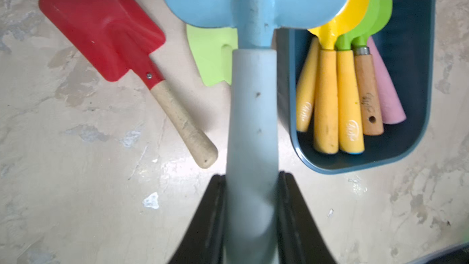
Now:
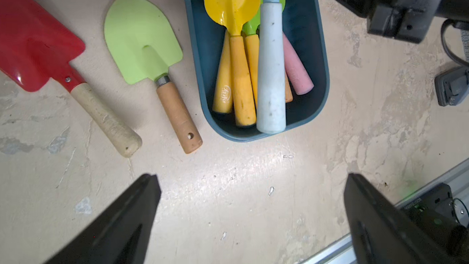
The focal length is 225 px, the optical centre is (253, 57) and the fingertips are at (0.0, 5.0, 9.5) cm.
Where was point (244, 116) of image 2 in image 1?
[327, 143]
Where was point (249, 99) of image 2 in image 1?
[334, 125]
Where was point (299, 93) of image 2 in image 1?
[388, 123]
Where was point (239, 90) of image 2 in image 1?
[325, 113]
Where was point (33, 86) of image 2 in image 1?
[113, 76]
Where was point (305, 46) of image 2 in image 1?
[400, 67]
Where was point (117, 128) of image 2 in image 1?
[196, 137]
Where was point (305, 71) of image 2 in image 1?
[397, 98]
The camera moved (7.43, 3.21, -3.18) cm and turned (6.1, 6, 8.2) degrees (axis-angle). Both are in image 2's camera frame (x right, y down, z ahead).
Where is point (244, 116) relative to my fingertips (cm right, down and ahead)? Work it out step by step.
Same point in image 1: (327, 143)
Lens distortion: small
With the camera's turn undone = (327, 143) rotated by (-6.1, -6, -8.2) degrees = (318, 158)
Shift in x = 318 - 244 = 74 px
Pixels from centre = 318 - 253 = 65 px
Depth = (focal length × move right - pixels from centre × move ahead) / shift = (225 × 7.43 - 65 × (-3.18)) / 74 = (1671.75 - (-206.7)) / 74 = 1878.45 / 74 = 25.4 cm
Right of the camera ≈ -1.0 cm
Down from the camera ≈ 6.2 cm
From the fingertips = (right, down, depth) - fingertips = (-1.0, 6.2, 25.4) - (0.0, 5.0, 9.5) = (-1.0, 1.2, 15.9) cm
Would the fingertips close on that exact spot? no
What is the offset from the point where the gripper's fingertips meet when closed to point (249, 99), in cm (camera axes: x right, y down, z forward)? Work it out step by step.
Same point in image 1: (334, 125)
Lens distortion: small
With the camera's turn undone = (334, 125) rotated by (-6.1, -6, -8.2) degrees = (321, 138)
Shift in x = 321 - 249 = 72 px
Pixels from centre = 321 - 253 = 68 px
Depth = (focal length × move right - pixels from centre × move ahead) / shift = (225 × 7.43 - 68 × (-3.18)) / 72 = (1671.75 - (-216.24)) / 72 = 1887.99 / 72 = 26.2 cm
Right of the camera ≈ -0.4 cm
Down from the camera ≈ 4.6 cm
From the fingertips = (right, down, depth) - fingertips = (-0.4, 4.6, 26.2) - (0.0, 5.0, 9.5) = (-0.4, -0.4, 16.7) cm
Would the fingertips close on that exact spot? no
